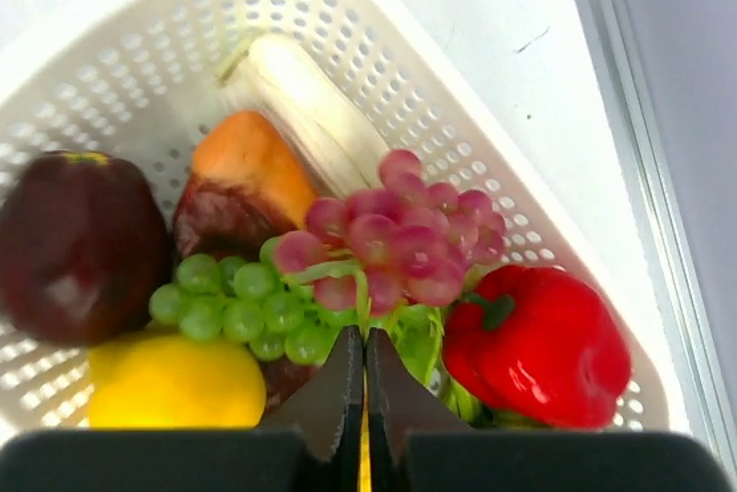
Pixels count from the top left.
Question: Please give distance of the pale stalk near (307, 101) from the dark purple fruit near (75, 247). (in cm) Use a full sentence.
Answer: The estimated distance from the dark purple fruit near (75, 247) to the pale stalk near (307, 101) is 12.3 centimeters.

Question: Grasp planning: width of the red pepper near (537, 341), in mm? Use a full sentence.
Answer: The span of the red pepper near (537, 341) from edge to edge is 94 millimeters.

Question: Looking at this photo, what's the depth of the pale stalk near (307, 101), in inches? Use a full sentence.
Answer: The z-distance from the camera to the pale stalk near (307, 101) is 10.0 inches.

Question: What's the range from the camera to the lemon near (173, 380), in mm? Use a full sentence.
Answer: From the lens, the lemon near (173, 380) is about 213 millimeters away.

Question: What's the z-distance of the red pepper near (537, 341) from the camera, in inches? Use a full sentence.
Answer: Along the camera's viewing axis, the red pepper near (537, 341) is 9.0 inches out.

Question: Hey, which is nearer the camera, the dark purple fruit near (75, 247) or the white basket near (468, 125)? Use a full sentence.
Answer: Of the dark purple fruit near (75, 247) and the white basket near (468, 125), the camera is closer to the dark purple fruit.

